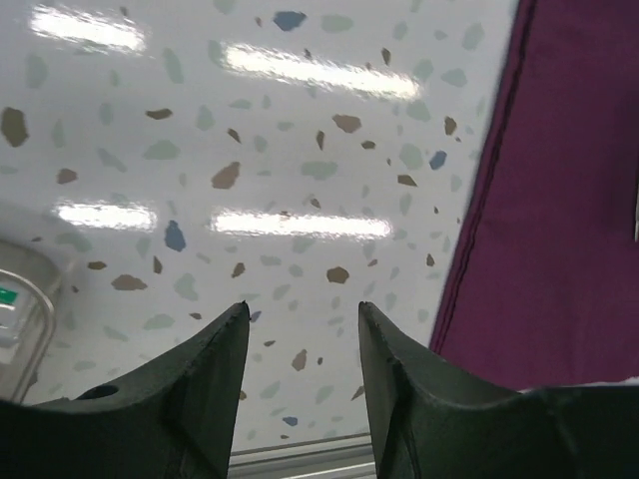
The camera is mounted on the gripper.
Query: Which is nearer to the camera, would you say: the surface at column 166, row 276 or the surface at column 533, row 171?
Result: the surface at column 166, row 276
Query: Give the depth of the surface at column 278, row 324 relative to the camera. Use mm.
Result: 303 millimetres
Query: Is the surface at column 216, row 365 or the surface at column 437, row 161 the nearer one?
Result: the surface at column 216, row 365
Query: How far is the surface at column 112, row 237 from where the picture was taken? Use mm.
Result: 244 millimetres
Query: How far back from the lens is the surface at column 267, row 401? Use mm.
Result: 325 millimetres
